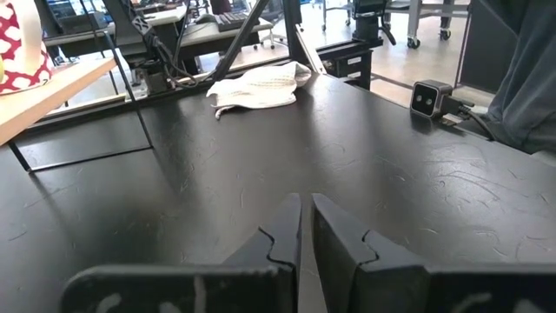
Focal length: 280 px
how much distance between gripper fingers and the patterned mug located at x=28, y=74
Round it. 13 in
